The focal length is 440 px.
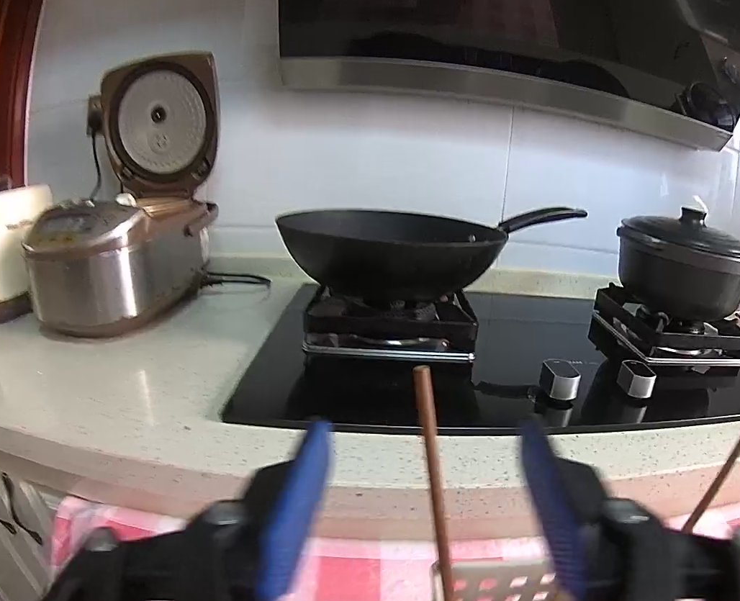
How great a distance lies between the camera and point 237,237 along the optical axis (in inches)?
35.04

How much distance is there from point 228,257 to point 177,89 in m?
0.360

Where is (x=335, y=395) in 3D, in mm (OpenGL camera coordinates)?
(-36, -97, -452)

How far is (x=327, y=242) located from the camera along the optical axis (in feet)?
1.594

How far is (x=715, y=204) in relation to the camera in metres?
0.807

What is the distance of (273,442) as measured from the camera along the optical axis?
37.6cm

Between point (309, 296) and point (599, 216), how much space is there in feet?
2.012

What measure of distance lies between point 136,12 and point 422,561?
3.672 ft

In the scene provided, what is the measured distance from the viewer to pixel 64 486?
38.1cm

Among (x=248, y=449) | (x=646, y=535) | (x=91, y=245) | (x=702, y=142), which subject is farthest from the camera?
(x=702, y=142)

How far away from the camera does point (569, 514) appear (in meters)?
0.077

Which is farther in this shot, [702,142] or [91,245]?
[702,142]

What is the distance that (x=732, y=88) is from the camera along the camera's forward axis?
57.4cm

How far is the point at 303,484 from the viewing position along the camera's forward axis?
0.317 feet

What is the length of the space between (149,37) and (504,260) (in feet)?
3.012

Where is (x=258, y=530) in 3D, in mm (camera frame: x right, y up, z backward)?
(-23, -45, -78)

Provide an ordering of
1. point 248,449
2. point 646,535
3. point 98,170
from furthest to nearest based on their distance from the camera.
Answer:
1. point 98,170
2. point 248,449
3. point 646,535

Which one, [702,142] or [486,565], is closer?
[486,565]

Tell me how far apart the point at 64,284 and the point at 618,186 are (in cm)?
101.7

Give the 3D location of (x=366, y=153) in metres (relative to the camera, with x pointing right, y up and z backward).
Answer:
(-0.011, 0.282, -0.827)

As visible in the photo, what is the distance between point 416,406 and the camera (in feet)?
1.432

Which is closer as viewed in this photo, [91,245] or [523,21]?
[91,245]

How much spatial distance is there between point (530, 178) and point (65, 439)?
868mm
